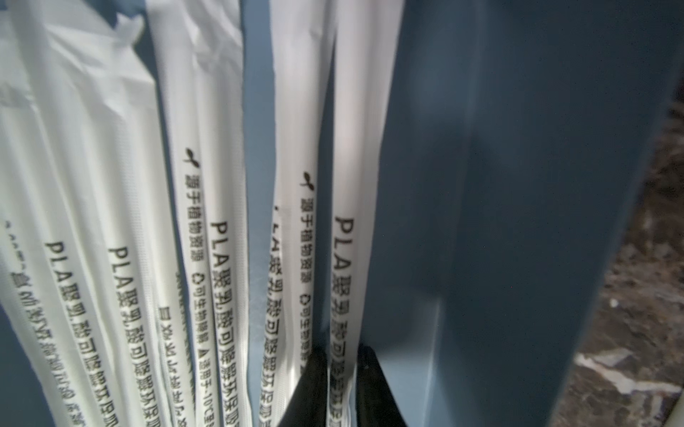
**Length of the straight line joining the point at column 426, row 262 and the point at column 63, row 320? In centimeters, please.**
13.8

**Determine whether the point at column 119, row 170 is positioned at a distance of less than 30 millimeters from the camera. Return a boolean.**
false

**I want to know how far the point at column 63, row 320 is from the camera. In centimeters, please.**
9.1

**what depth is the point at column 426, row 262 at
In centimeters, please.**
8.5

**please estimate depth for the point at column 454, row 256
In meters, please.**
0.084

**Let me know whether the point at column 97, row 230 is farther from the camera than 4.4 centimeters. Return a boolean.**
true

